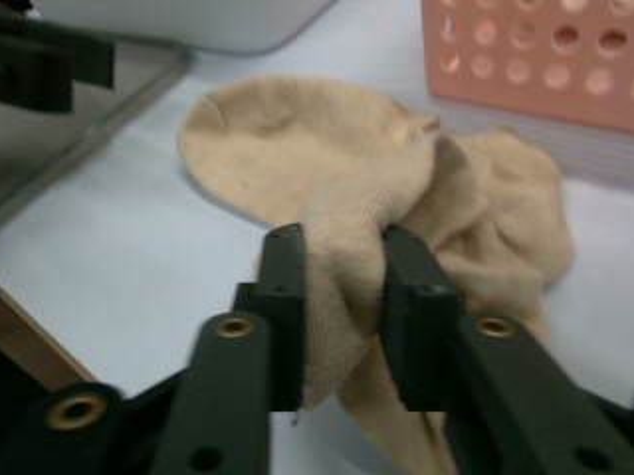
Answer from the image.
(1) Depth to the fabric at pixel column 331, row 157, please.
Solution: Roughly 19.4 cm.
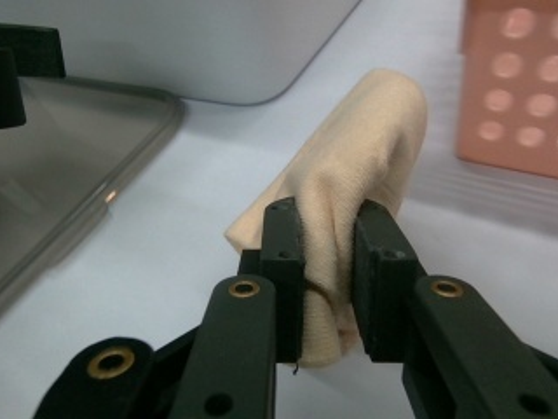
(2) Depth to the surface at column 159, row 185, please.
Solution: Roughly 21.3 cm.
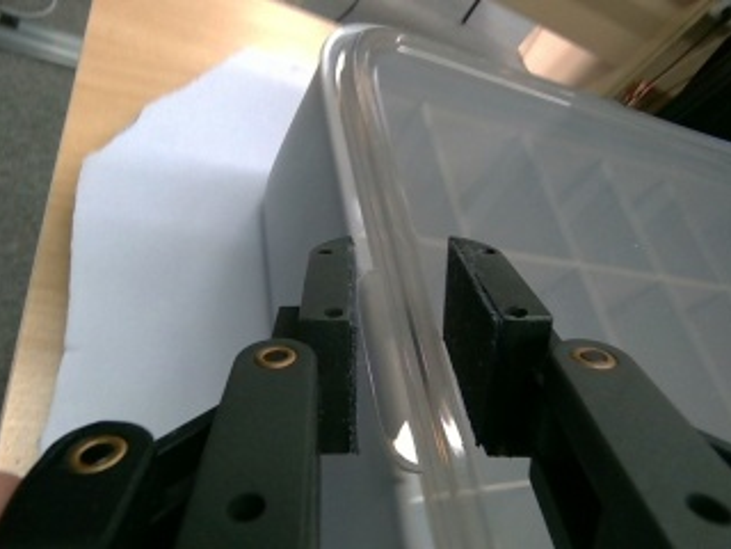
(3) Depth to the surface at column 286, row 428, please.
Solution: Roughly 5.9 cm.
